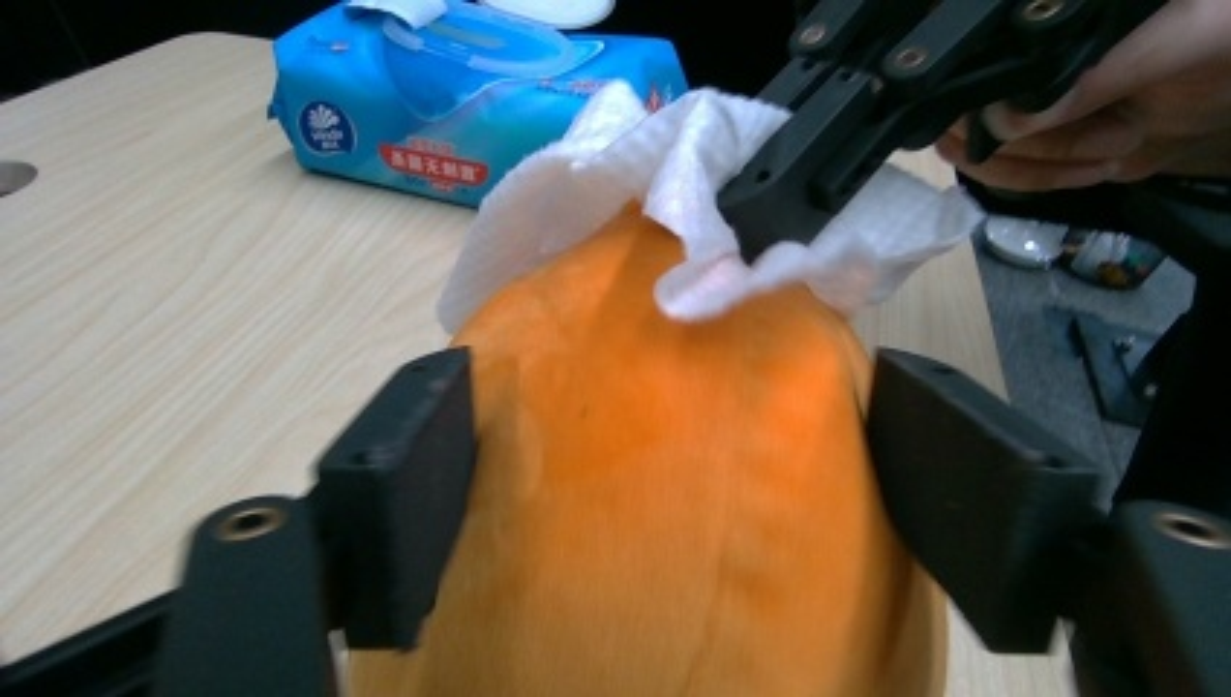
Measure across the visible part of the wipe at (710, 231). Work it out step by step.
True span ≈ 3.9 cm
Edge pixels: (702, 92), (715, 312)
Apparent span = √((715 − 702)² + (312 − 92)²) = 220 px
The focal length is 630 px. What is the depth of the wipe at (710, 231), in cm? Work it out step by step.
Depth = focal length × true span / apparent span = 630 × 3.9 / 220 = 11.2 cm
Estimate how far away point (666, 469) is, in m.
0.097
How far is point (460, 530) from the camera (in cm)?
8.4
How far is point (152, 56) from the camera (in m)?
0.472
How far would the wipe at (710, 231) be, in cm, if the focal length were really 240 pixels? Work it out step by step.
Depth = focal length × true span / apparent span = 240 × 3.9 / 220 = 4.3 cm
